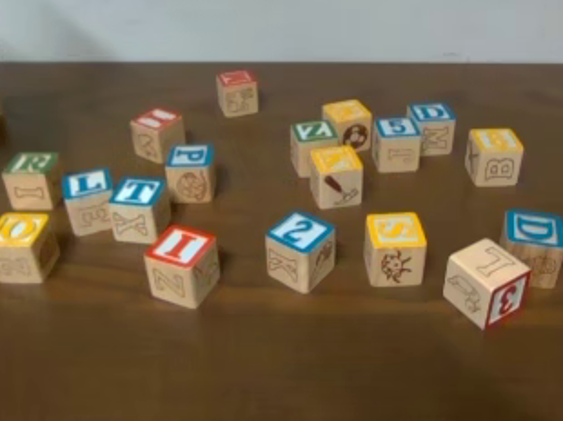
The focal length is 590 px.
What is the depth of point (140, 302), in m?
0.334
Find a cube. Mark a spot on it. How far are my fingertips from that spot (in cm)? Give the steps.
Where the fingertips would meet: pixel (276, 375), depth ≈ 9.5 cm
Cube: pixel (487, 276), depth ≈ 29.6 cm
Forward = object depth − fingertip depth = 29.6 − 9.5 = 20.1 cm
Right of the fingertips ≈ 10.6 cm
Down from the fingertips ≈ 2.4 cm
Total distance = √(forward² + right² + down²) = √(20.1² + 10.6² + 2.4²) = 22.9 cm
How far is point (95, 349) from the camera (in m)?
0.306
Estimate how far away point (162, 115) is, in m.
0.454
